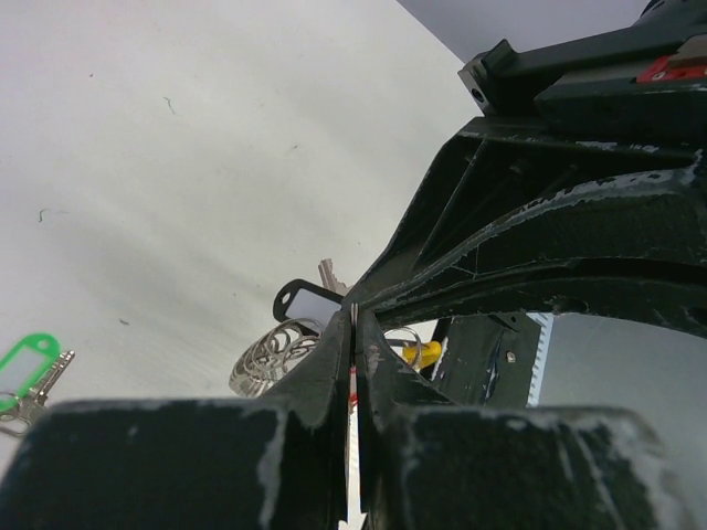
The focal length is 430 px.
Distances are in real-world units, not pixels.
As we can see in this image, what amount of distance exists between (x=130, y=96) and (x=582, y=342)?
531mm

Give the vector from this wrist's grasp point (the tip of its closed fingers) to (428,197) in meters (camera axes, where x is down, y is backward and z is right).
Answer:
(-0.045, -0.014, 0.028)

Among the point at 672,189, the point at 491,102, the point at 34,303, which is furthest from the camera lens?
the point at 34,303

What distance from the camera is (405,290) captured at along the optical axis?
14.1 centimetres

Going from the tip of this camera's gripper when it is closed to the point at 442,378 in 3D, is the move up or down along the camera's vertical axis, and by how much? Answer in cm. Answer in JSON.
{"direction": "down", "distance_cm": 8.5}

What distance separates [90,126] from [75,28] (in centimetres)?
9.1

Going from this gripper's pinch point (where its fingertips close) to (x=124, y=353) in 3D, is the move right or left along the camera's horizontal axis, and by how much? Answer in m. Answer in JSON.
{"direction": "left", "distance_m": 0.151}

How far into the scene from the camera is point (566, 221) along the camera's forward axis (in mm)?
96

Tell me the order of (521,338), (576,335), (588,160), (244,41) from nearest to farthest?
(588,160) < (244,41) < (521,338) < (576,335)

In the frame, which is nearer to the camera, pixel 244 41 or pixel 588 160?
pixel 588 160

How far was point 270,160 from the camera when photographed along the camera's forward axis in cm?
38.6

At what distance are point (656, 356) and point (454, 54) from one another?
1.624 ft

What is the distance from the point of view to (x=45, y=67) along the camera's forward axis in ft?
1.04

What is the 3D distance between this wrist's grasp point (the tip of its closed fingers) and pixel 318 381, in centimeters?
6.3

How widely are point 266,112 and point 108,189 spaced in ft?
0.52

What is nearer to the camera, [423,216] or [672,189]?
[672,189]

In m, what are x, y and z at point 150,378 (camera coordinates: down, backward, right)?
(0.075, -0.281, -0.137)

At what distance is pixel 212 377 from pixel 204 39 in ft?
1.01

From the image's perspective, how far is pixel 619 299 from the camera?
0.351ft

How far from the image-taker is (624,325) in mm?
562

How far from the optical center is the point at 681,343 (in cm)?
61.7

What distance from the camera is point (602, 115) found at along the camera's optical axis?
9.1cm

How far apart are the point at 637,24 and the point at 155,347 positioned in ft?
0.98

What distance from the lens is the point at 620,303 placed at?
0.11 m

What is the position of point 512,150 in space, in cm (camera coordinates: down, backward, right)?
(-3.4, -12.7, 4.5)

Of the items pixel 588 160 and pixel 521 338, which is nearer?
pixel 588 160

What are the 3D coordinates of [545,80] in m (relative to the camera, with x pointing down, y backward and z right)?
(-0.052, -0.122, 0.053)
